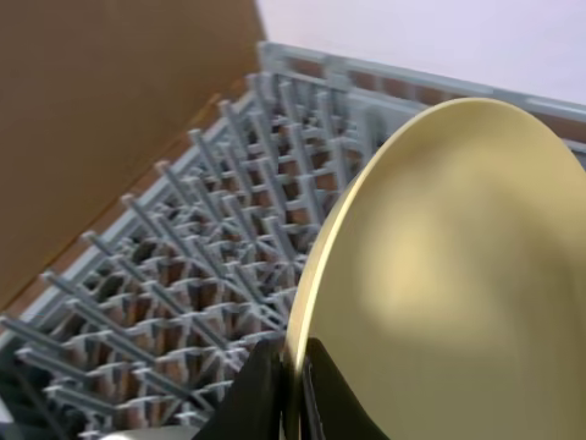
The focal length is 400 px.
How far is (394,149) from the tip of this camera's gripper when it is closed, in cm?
7.7

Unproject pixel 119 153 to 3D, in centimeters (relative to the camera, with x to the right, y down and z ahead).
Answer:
(-23.5, -9.0, 52.7)

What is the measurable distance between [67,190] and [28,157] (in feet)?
0.207

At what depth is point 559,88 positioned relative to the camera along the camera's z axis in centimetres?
45.2

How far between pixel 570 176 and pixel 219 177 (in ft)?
1.274

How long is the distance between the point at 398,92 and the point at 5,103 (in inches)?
16.47

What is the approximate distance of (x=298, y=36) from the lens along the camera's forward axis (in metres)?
0.624

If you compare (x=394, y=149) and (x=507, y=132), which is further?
(x=507, y=132)

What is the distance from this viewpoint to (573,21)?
39.6cm

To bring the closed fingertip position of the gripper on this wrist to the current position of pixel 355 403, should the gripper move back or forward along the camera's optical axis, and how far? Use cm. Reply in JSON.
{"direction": "back", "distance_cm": 3.2}

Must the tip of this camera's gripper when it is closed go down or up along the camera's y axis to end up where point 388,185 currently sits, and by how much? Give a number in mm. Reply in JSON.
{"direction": "up", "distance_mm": 46}

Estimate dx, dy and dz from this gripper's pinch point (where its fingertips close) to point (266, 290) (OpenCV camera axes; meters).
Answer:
(-0.023, 0.037, 0.305)

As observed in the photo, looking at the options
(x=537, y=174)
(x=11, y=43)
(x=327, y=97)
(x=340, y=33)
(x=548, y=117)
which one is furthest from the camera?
(x=340, y=33)

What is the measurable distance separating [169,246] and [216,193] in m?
0.084

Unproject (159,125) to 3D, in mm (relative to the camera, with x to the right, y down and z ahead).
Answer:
(-192, -136, 563)

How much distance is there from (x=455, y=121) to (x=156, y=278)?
369mm

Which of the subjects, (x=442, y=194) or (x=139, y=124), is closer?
(x=442, y=194)

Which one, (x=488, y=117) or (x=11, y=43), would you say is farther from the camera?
(x=11, y=43)

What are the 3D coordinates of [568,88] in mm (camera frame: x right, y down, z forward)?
(306, -146, 446)

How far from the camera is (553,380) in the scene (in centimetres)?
18.3

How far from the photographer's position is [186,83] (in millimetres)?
573

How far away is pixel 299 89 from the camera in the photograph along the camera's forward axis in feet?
1.730

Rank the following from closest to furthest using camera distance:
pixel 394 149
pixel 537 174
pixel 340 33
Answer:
pixel 394 149 → pixel 537 174 → pixel 340 33

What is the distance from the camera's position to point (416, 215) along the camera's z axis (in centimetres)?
15.2

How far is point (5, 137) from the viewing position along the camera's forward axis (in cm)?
41.5

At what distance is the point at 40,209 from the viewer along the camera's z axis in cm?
47.1

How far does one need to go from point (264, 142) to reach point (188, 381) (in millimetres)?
290
